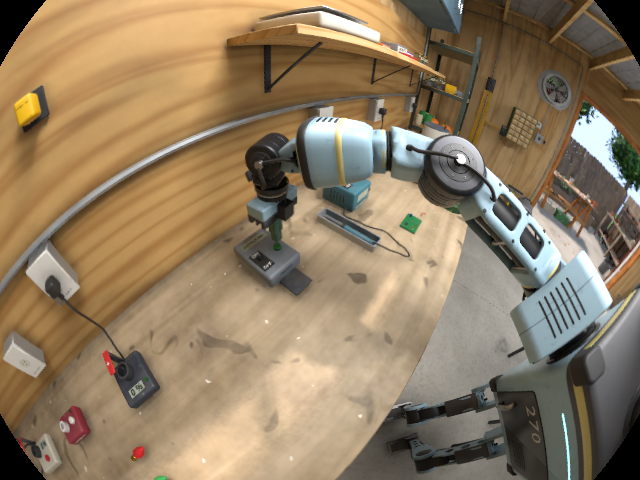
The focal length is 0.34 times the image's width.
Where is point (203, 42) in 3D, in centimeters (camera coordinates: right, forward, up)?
(-24.3, 27.7, 41.1)

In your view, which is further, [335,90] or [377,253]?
[335,90]

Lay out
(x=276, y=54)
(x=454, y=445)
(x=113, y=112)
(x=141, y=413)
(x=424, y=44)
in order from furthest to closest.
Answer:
(x=424, y=44)
(x=454, y=445)
(x=276, y=54)
(x=141, y=413)
(x=113, y=112)

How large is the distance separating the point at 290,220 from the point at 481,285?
6.093 ft

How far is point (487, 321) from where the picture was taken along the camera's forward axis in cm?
134.1

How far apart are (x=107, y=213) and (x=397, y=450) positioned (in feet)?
5.13

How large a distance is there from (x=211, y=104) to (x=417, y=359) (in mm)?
745

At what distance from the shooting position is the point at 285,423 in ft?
1.03

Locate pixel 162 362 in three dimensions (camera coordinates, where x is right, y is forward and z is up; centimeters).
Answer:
(-36.1, 35.6, -28.1)

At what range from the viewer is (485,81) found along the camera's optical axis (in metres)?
1.63

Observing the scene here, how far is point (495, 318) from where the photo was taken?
53.27 inches

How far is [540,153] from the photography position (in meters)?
1.61

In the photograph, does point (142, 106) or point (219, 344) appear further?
point (219, 344)

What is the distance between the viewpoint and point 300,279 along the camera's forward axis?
0.53 meters

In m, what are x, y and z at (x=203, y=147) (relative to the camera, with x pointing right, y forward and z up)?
(-0.278, 0.441, 0.221)

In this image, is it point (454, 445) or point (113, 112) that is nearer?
point (113, 112)

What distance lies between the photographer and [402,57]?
0.51m

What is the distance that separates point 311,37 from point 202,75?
243mm

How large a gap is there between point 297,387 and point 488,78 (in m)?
3.19

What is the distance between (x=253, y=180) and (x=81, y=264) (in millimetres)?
451

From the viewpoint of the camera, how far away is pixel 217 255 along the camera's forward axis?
0.58 meters

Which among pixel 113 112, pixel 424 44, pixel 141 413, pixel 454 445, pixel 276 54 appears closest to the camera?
pixel 113 112

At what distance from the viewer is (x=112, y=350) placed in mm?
334
